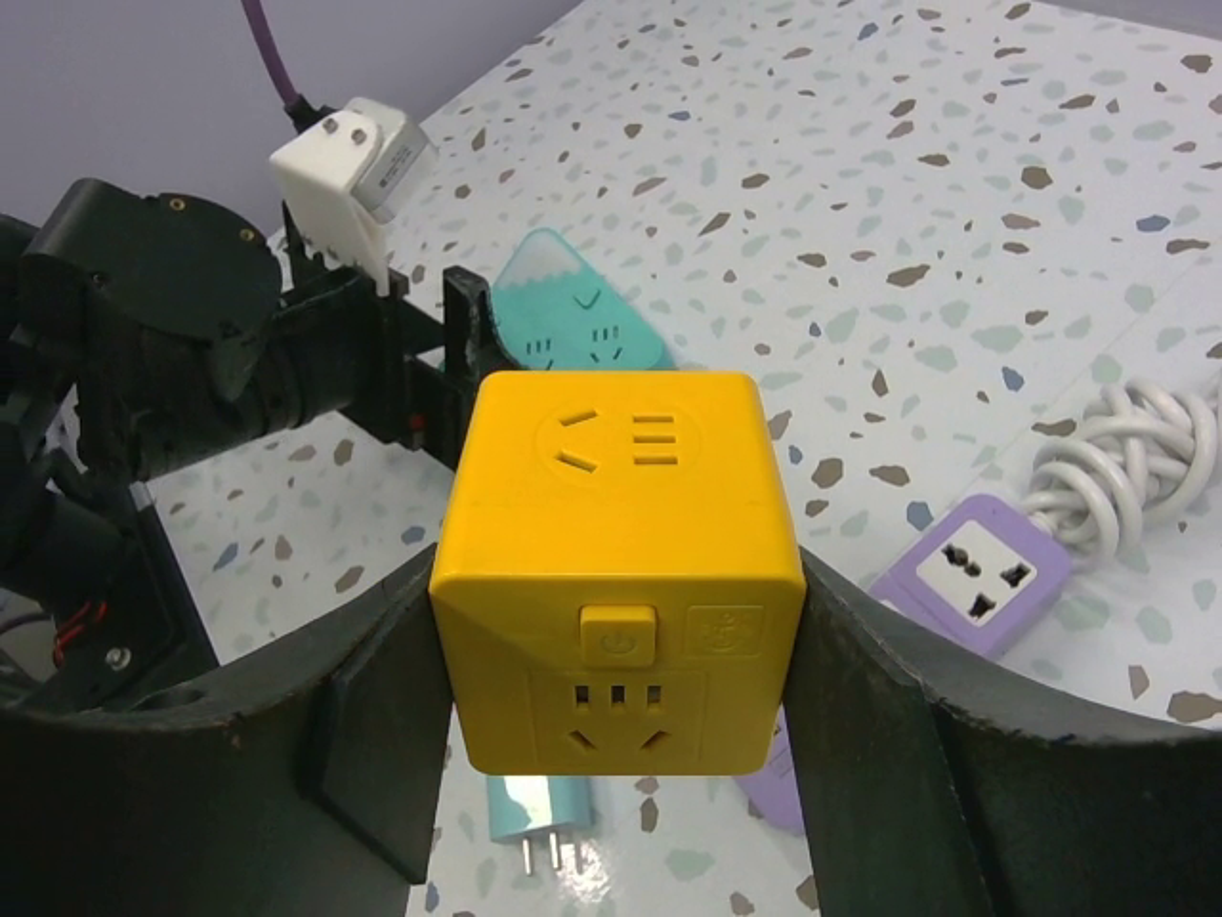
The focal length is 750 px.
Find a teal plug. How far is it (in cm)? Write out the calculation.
Position in the image: (527, 807)
Endpoints: (489, 825), (589, 825)
Apparent size = 589 - 489 = 100 px
Physical size ~ 4.2 cm
Depth = focal length * physical size / apparent size = 750 * 4.2 / 100 = 31.5 cm
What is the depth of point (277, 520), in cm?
48.4
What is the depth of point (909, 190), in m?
0.469
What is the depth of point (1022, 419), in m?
0.369
